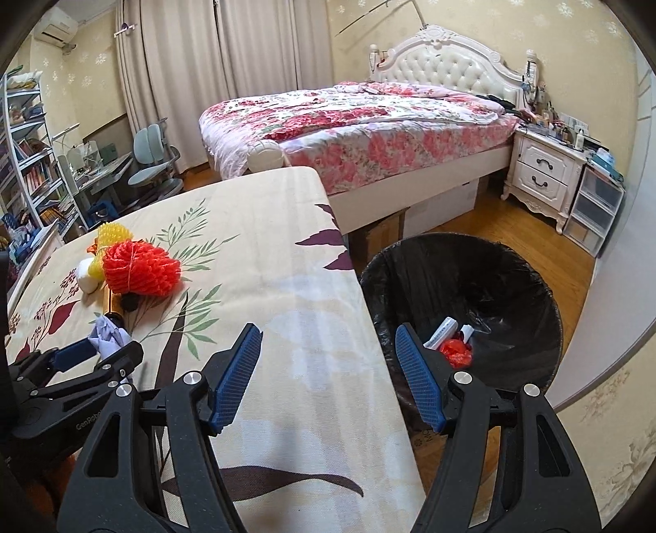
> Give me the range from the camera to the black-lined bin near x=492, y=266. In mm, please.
326 millimetres
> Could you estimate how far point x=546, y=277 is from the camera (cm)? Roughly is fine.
93 centimetres
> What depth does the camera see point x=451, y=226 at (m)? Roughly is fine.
1.29 metres
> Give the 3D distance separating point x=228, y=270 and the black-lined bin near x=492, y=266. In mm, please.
355 millimetres
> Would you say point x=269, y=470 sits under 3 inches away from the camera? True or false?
false
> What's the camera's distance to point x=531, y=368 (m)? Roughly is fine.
0.21 metres
